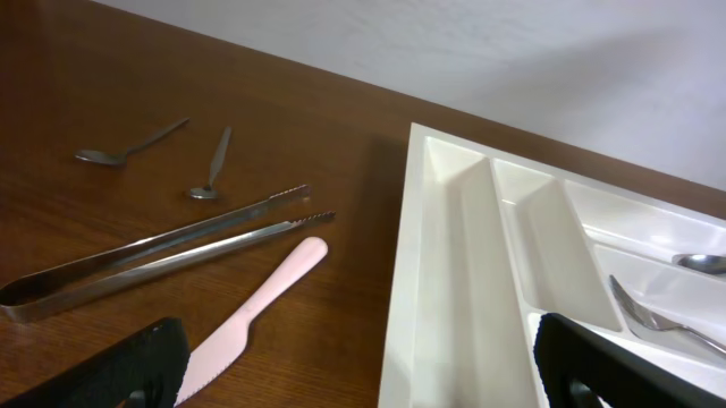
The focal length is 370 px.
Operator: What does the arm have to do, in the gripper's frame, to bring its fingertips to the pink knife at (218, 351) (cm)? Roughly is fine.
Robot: Left 9 centimeters; down 11 centimeters; forward 9 centimeters
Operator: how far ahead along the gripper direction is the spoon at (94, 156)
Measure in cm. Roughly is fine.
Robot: ~23 centimeters
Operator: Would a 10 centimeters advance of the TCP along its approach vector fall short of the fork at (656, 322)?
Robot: Yep
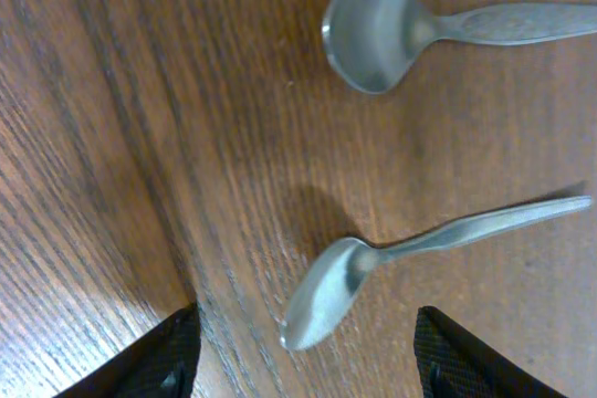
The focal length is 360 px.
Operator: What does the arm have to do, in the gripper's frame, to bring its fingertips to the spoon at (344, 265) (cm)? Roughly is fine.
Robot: Right 1 centimeter; up 0 centimeters; forward 2 centimeters
